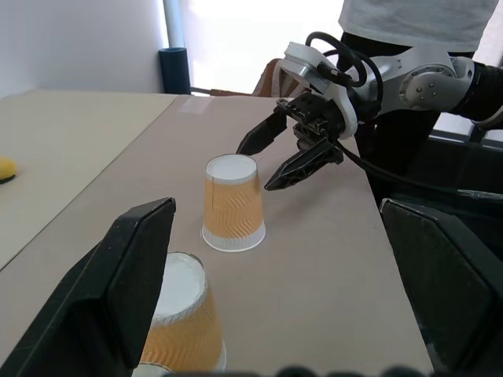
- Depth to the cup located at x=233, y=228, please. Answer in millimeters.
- Depth: 306 mm.
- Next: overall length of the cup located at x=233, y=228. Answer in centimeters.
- Around 9.9 cm long.
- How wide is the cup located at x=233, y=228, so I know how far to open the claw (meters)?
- Looks like 0.056 m.
